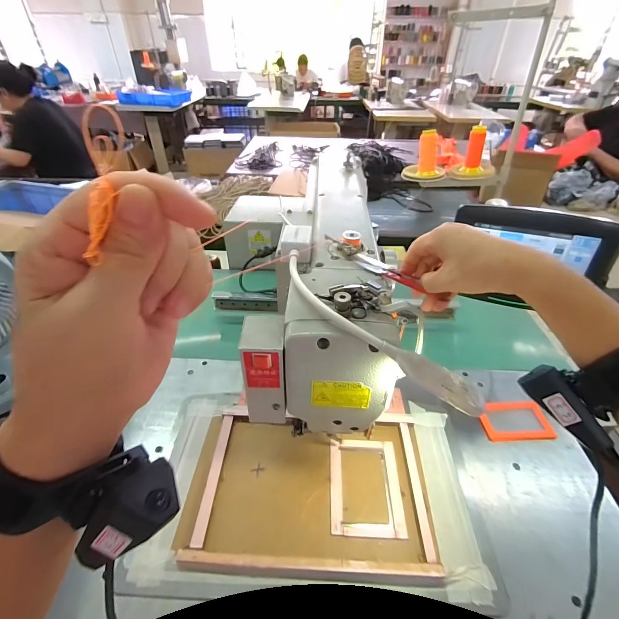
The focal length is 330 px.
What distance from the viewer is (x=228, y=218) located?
826 millimetres

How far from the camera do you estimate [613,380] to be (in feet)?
0.80

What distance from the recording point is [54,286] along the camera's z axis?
12.9 cm

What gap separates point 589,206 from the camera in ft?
4.21

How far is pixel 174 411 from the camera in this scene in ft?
1.75

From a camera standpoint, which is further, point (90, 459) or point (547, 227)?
point (547, 227)

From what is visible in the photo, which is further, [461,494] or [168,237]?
[461,494]

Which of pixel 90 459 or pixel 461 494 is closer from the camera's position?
pixel 90 459

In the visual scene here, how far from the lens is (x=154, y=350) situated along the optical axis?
174 millimetres

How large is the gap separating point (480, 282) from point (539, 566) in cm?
35.7

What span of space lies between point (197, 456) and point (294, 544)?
0.18 meters

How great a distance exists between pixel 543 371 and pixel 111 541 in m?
0.32

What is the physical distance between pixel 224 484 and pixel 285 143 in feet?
6.29

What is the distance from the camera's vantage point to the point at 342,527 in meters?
0.41

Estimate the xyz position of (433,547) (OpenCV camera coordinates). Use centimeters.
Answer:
(14.4, 27.7, 38.7)

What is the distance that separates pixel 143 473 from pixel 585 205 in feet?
5.48

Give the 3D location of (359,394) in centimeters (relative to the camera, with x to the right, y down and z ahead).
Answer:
(5.1, 8.7, 34.0)

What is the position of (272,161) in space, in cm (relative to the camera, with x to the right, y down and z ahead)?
(-18.6, -73.7, 165.9)

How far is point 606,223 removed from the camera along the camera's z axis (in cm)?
42.0

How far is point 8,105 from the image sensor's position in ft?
5.18

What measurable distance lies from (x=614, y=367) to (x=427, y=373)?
131 millimetres

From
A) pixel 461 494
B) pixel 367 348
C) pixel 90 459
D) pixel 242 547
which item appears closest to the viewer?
pixel 90 459

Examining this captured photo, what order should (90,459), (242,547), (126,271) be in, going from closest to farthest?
(126,271)
(90,459)
(242,547)
